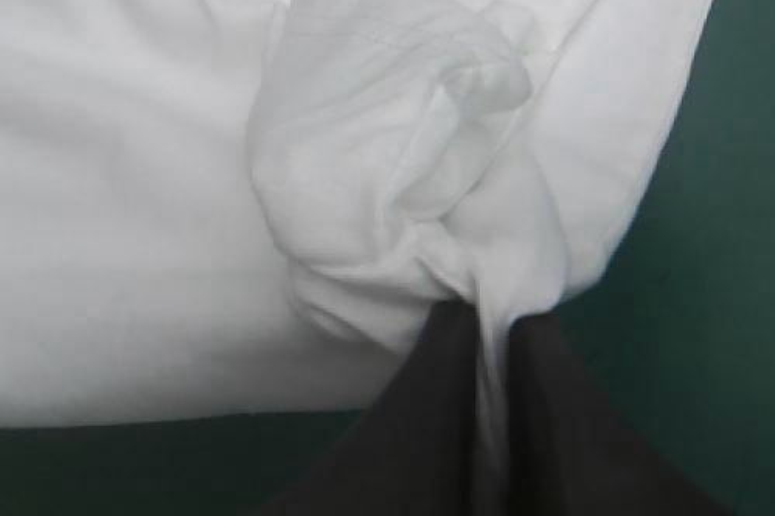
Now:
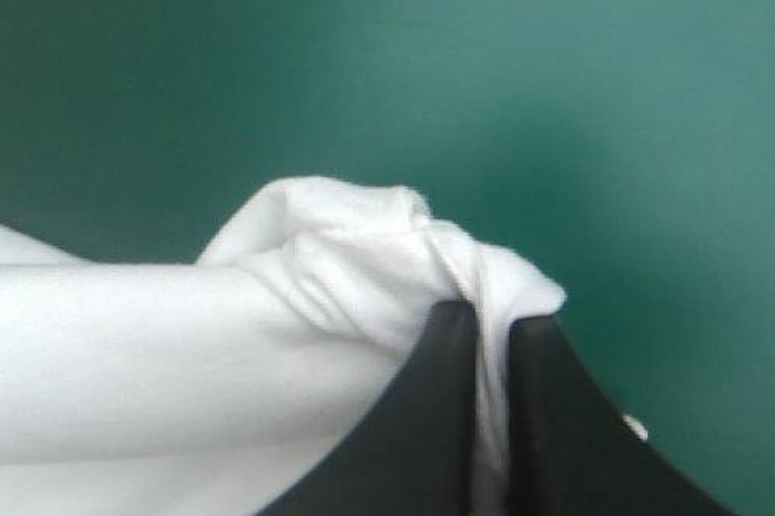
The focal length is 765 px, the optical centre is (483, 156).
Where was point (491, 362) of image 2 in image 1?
moved
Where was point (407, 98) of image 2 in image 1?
out of view
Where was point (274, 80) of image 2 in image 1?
out of view
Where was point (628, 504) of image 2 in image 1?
on the gripper
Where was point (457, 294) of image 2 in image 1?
moved
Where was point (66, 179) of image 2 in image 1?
out of view
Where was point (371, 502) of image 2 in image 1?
on the gripper
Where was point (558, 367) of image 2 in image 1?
on the gripper
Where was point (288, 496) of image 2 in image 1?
on the gripper
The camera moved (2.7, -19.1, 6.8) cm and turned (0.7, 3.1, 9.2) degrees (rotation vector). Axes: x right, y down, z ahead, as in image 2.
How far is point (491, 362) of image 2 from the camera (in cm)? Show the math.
Match in image 1: it moved, so can't triangulate
Depth by eye ≈ 11.0 cm
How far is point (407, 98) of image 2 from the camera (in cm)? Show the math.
Match in image 1: out of view, so can't triangulate
Depth by eye ≈ 18.1 cm
